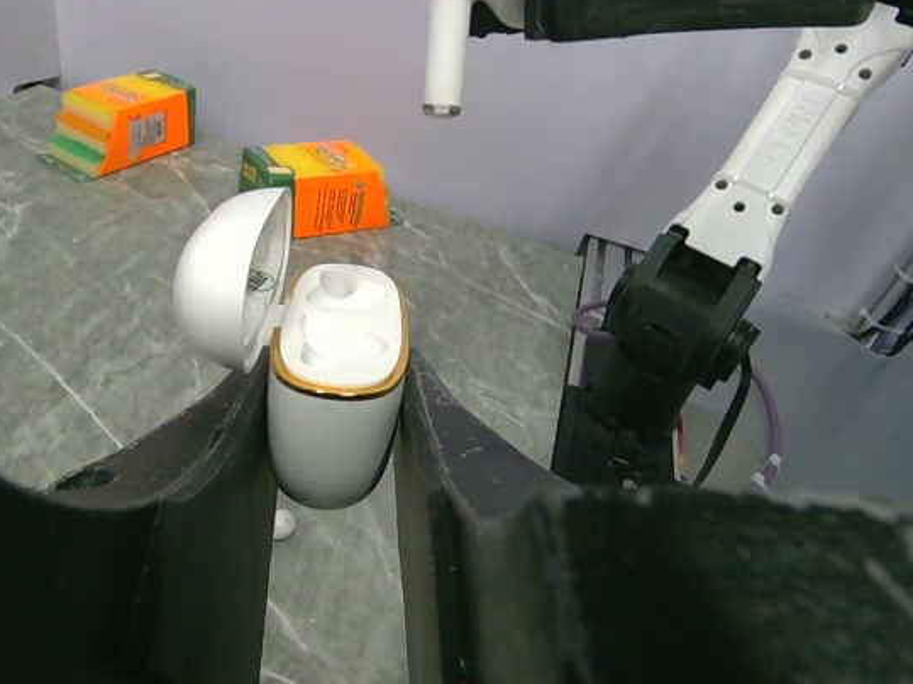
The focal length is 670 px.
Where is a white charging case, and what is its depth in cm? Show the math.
Location: (339, 337)
Opposite edges: (225, 203), (385, 463)
Span in the image = sqrt((385 - 225)^2 + (463 - 203)^2) = 305 px
True span ≈ 5.1 cm
Depth = focal length * true span / span in the image = 670 * 5.1 / 305 = 11.2 cm
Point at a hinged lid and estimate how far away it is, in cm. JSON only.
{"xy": [232, 261], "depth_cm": 10.0}
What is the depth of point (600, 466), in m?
0.45
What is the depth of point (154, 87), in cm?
72.3
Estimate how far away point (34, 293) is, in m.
0.51
